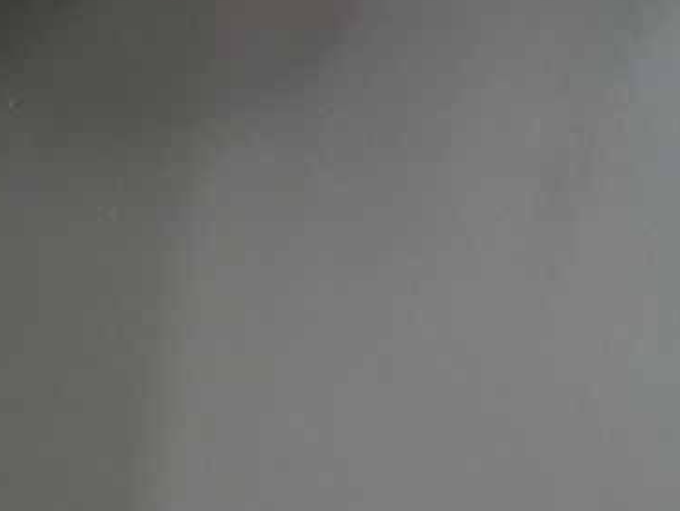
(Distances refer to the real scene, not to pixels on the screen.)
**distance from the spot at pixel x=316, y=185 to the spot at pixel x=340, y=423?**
3.9 in

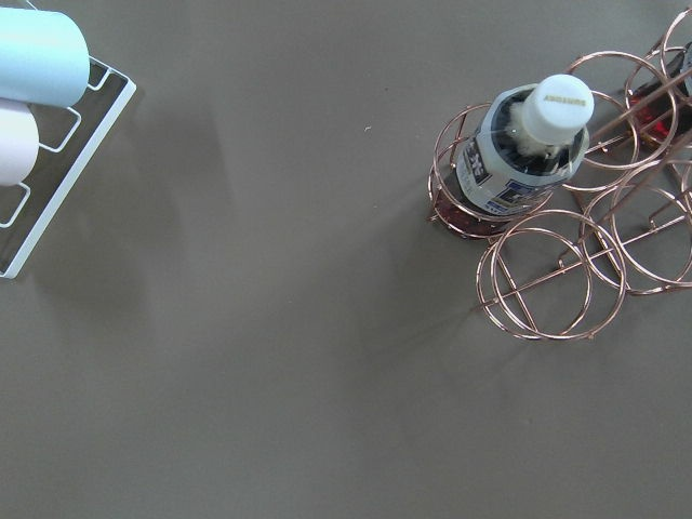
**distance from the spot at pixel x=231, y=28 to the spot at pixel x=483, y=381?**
16.4 in

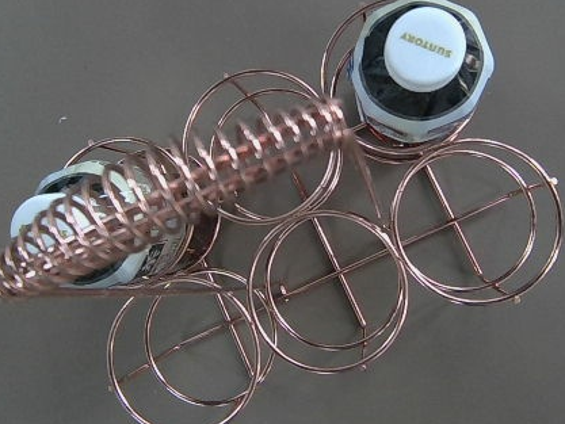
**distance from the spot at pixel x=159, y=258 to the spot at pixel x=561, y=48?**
12.3 in

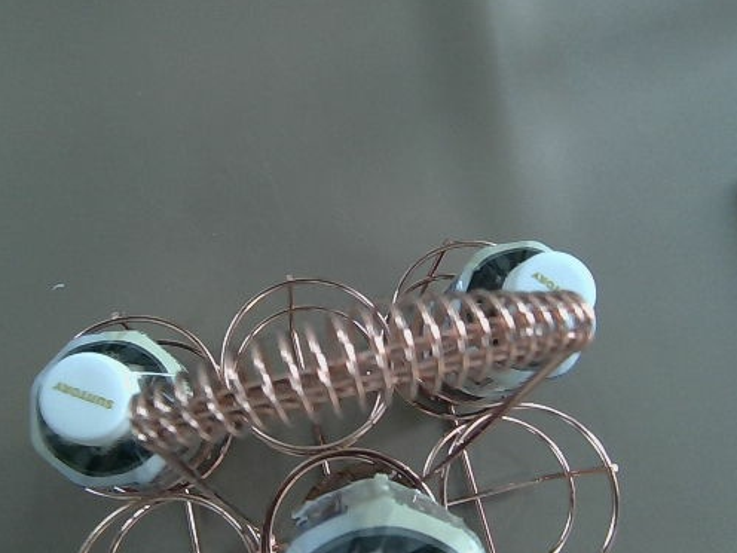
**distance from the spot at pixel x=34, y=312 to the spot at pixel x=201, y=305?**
3.9 in

